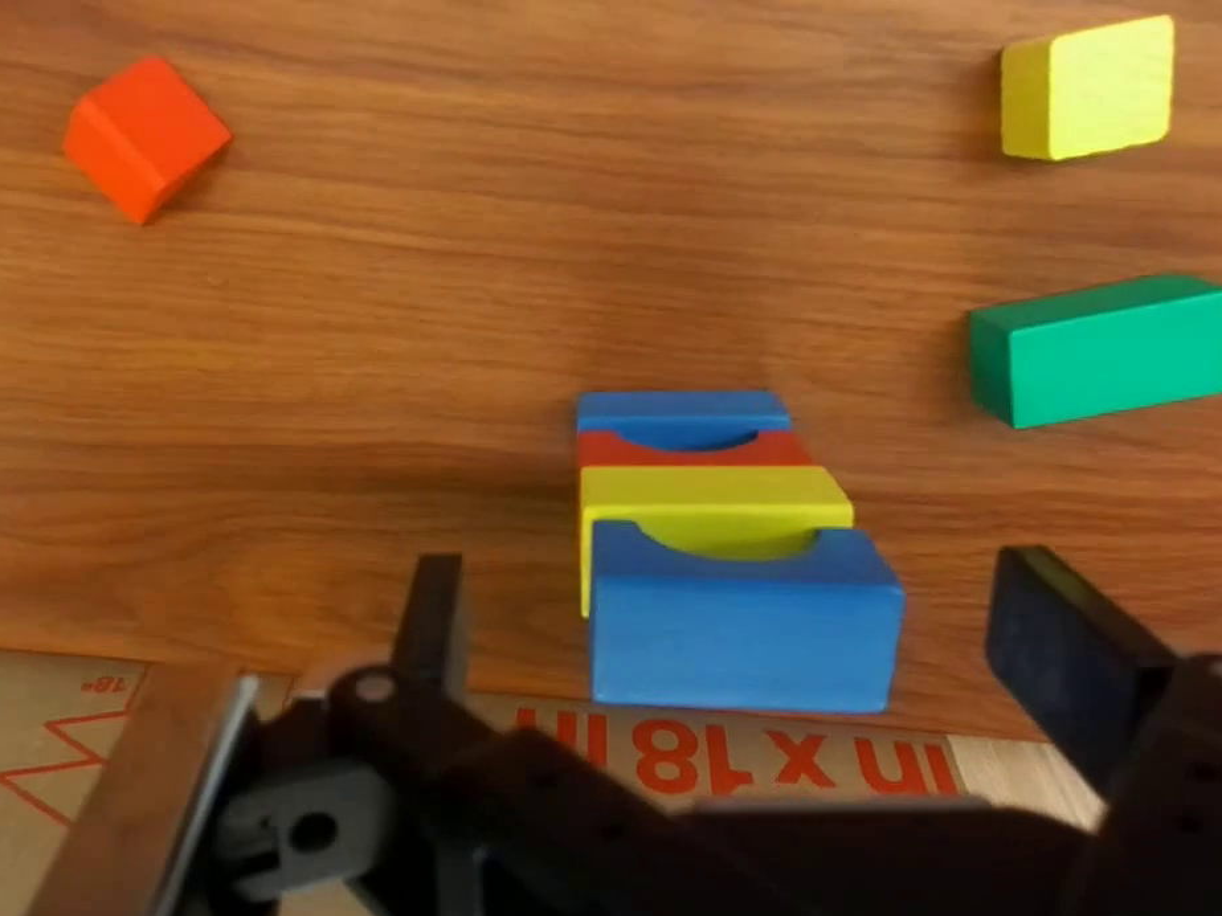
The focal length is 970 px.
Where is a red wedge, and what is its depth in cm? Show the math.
Position in the image: (147, 138)
Edge pixels: (92, 181), (190, 87)
Size in the image = √((190 - 92)² + (181 - 87)²) = 136 px
True size ≈ 3.8 cm
Depth = focal length × true size / size in the image = 970 × 3.8 / 136 = 27.1 cm
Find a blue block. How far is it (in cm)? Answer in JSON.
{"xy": [747, 641], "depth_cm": 19.2}
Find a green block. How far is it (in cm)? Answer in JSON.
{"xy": [1124, 356], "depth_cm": 26.2}
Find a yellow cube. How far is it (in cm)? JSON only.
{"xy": [1104, 93], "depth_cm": 23.7}
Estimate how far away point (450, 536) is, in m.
0.318
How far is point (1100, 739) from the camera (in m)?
0.131
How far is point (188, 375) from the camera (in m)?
0.300
